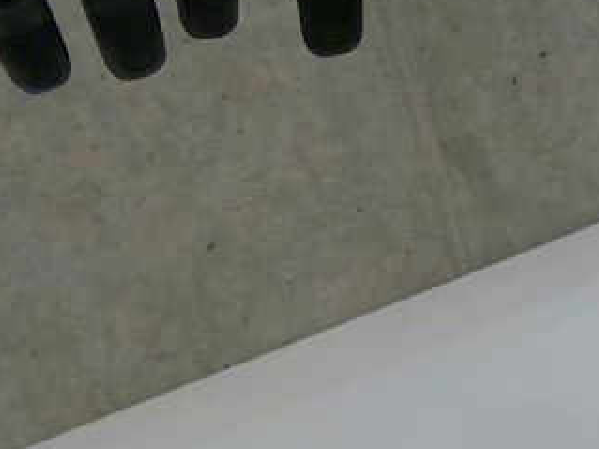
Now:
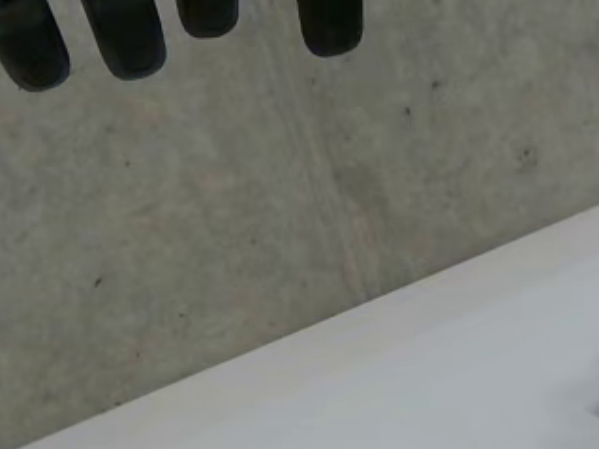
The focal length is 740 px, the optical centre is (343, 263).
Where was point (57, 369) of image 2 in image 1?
[170, 330]
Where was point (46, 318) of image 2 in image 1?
[161, 280]
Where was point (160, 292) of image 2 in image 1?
[269, 257]
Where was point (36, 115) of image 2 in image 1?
[155, 81]
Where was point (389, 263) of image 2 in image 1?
[492, 235]
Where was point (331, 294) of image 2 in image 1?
[434, 264]
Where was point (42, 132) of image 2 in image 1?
[160, 99]
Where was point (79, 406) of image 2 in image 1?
[191, 367]
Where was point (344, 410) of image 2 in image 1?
[464, 376]
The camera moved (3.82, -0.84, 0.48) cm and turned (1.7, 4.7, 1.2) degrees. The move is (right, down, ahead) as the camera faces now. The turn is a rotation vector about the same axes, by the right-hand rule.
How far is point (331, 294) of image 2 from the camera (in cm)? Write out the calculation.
In image 1: (434, 264)
Lens distortion: small
With the camera's turn undone = (434, 264) rotated by (-1.7, -4.7, -1.2) degrees = (373, 285)
Parallax in x = 373 − 331 = 42 px
Pixels from centre = 373 − 343 = 30 px
Depth = (focal length × move right − pixels from centre × move ahead) ÷ parallax = (740 × 3.82 − 30 × 0.48) ÷ 42 = (2826.8 − 14.4) ÷ 42 = 2812.4 ÷ 42 = 67.0 cm
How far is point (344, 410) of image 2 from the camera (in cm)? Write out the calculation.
In image 1: (464, 376)
Lens distortion: small
With the camera's turn undone = (464, 376) rotated by (-1.7, -4.7, -1.2) degrees = (405, 395)
Parallax in x = 405 − 344 = 61 px
Pixels from centre = 405 − 343 = 62 px
Depth = (focal length × move right − pixels from centre × move ahead) ÷ parallax = (740 × 3.82 − 62 × 0.48) ÷ 61 = (2826.8 − 29.76) ÷ 61 = 2797.04 ÷ 61 = 45.9 cm
